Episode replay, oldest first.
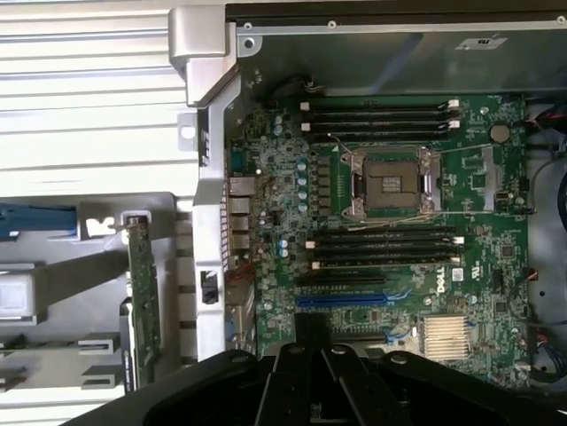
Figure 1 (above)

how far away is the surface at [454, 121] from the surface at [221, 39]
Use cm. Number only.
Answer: 24.3
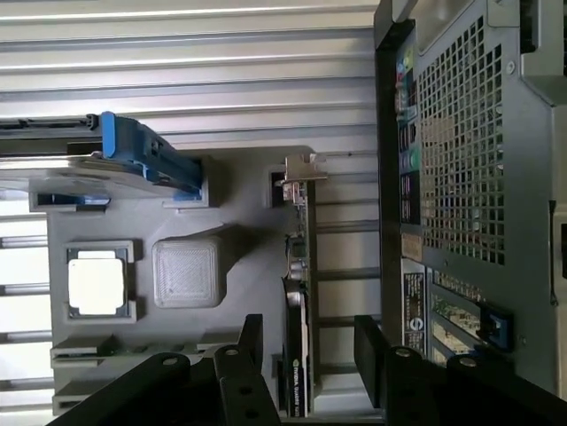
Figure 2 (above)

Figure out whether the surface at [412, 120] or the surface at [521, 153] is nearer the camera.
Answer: surface at [521, 153]
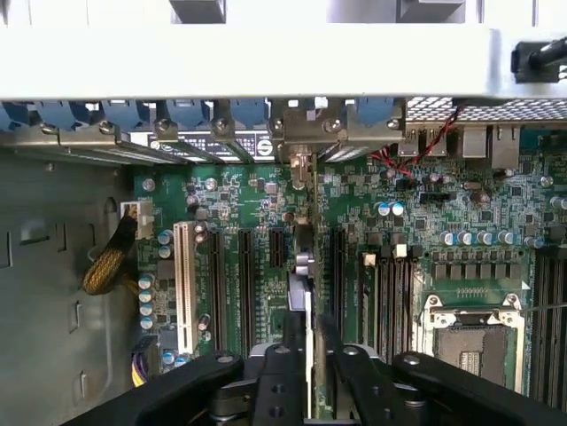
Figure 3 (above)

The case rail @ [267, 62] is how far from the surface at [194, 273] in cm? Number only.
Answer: 18.0
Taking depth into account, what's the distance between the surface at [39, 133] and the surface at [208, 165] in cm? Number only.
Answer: 11.7
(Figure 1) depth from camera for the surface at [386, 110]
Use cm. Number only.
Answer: 35.0
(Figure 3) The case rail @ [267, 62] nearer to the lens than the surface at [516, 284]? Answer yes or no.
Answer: Yes.
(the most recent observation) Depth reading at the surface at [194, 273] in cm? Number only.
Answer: 23.4
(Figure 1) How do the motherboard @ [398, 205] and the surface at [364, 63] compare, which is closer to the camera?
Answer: surface at [364, 63]
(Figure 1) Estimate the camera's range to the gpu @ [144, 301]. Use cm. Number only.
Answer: 31.8
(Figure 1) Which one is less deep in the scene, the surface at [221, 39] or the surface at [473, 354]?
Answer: surface at [221, 39]
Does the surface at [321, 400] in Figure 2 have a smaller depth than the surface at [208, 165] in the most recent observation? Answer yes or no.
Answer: No.
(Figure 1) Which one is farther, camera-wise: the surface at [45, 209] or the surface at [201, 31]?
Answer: surface at [45, 209]
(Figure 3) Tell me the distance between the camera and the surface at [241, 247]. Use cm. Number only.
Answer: 23.0
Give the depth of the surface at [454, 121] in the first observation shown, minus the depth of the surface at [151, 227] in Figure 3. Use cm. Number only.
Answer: 10.5
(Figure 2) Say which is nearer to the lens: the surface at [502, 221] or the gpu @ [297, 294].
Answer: surface at [502, 221]
